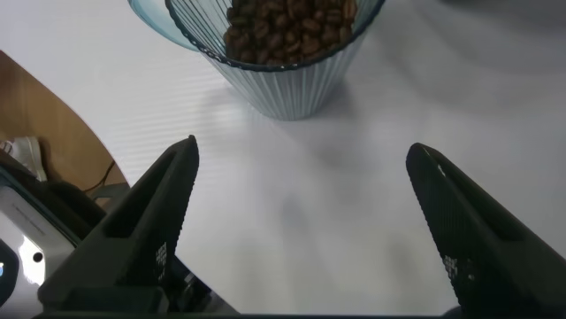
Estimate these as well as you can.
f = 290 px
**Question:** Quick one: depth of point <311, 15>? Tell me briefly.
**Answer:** Point <311, 15> sits about 5.6 inches away.

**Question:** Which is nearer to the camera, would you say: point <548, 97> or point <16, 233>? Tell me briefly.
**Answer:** Point <548, 97> is closer.

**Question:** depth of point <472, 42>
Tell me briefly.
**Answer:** Point <472, 42> sits about 7.9 inches away.

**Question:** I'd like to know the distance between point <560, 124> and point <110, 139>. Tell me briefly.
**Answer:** Roughly 12.5 inches.

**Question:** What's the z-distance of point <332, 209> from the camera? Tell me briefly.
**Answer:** That's 7.8 inches.

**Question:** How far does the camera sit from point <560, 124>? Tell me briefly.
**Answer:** Point <560, 124> sits about 7.6 inches away.

